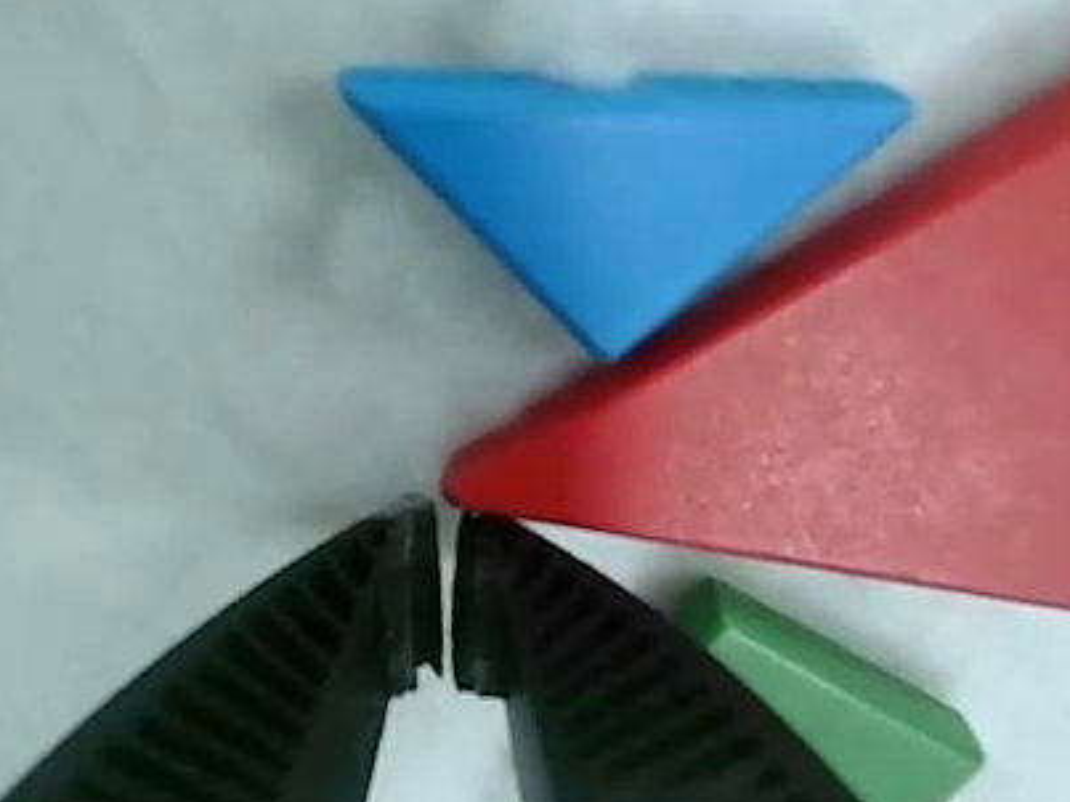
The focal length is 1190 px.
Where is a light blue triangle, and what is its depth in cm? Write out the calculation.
Pixel: (622, 168)
Edges: (619, 355), (626, 81)
Size in pixels = √((626 - 619)² + (355 - 81)²) = 274 px
Physical size ≈ 2.4 cm
Distance from the camera = focal length × physical size / size in pixels = 1190 × 2.4 / 274 = 10.4 cm
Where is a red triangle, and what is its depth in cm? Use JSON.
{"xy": [962, 394], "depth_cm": 11.1}
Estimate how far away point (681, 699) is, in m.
0.100
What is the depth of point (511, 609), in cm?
11.2
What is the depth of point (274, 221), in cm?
11.1
